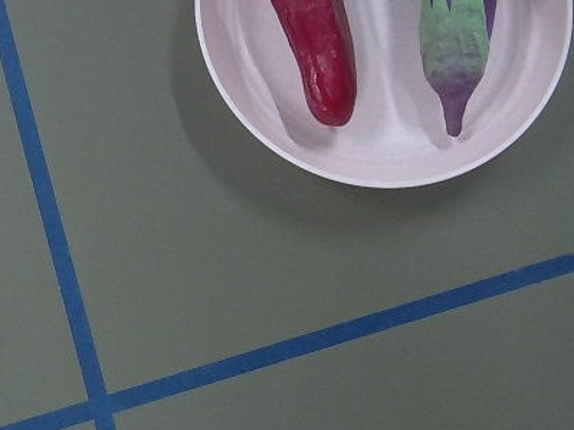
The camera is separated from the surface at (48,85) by 364 mm.
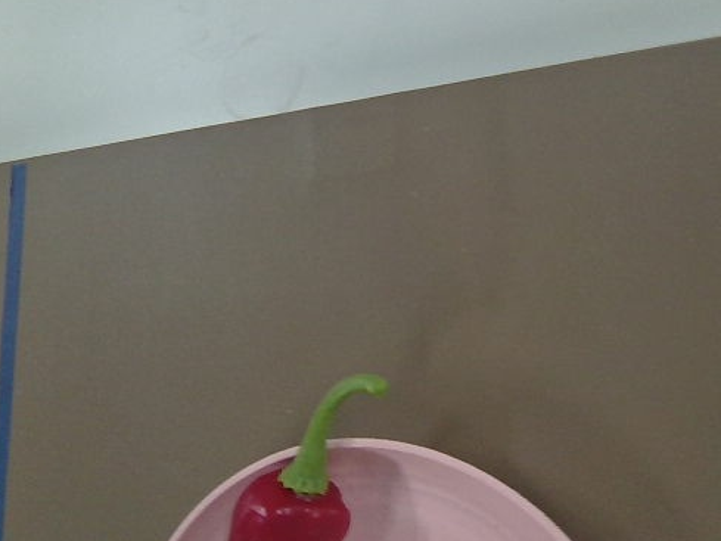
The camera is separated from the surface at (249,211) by 312 mm.
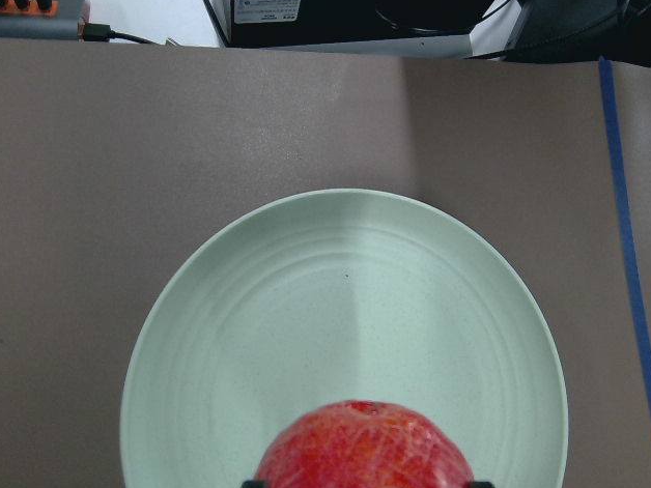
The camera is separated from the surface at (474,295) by 284 mm.
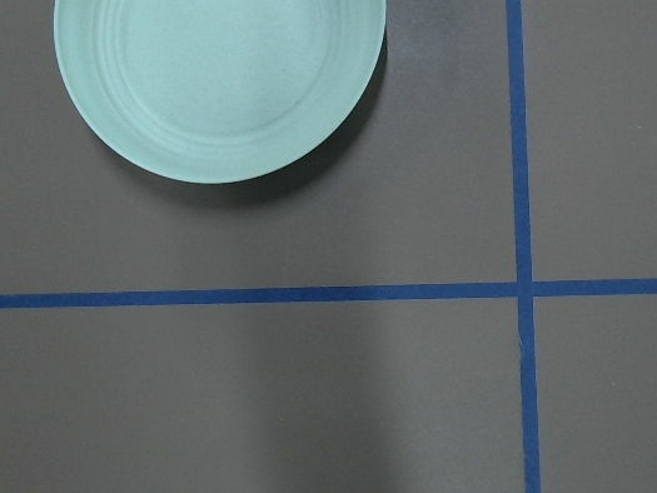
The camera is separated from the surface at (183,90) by 416 mm.
